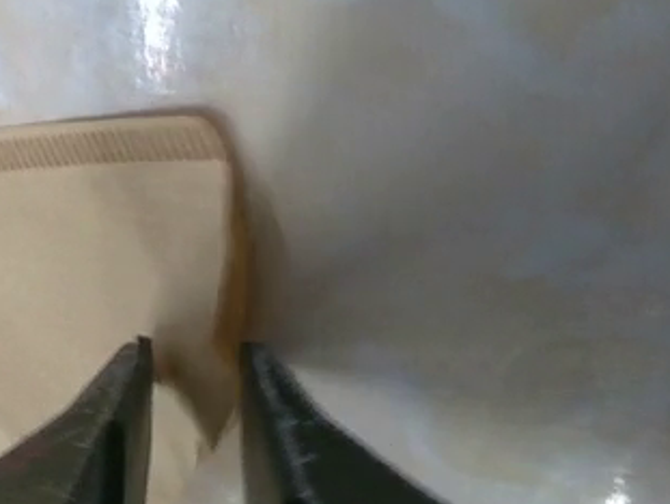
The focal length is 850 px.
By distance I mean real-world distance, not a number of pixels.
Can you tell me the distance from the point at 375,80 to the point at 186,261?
0.163 feet

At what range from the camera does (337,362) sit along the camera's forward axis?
15.0 cm

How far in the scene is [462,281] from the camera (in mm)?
130

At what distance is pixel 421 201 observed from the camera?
0.407 feet

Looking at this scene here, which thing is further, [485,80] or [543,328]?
[543,328]

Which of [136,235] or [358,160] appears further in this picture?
[136,235]

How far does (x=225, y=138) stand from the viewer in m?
0.130

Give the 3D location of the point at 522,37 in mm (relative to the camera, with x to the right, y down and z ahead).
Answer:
(22, -26, 105)

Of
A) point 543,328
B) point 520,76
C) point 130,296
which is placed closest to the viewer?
point 520,76

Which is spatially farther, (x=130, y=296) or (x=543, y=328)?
(x=130, y=296)

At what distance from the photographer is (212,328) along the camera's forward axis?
0.152 m

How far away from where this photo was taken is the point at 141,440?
96 millimetres

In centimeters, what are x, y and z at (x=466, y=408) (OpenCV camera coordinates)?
(2.2, 2.6, 14.6)

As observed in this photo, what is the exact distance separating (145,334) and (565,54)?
0.305ft

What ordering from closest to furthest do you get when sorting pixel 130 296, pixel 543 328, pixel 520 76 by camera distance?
pixel 520 76 → pixel 543 328 → pixel 130 296

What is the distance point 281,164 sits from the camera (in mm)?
129

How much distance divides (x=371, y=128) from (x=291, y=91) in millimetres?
12

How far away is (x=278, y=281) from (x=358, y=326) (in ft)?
0.050

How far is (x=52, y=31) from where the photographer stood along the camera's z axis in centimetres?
12.9

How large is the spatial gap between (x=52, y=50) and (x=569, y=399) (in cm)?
9.8

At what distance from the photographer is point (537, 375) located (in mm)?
136

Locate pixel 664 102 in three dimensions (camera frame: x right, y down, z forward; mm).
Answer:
(38, -18, 104)

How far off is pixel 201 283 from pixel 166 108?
0.106 ft
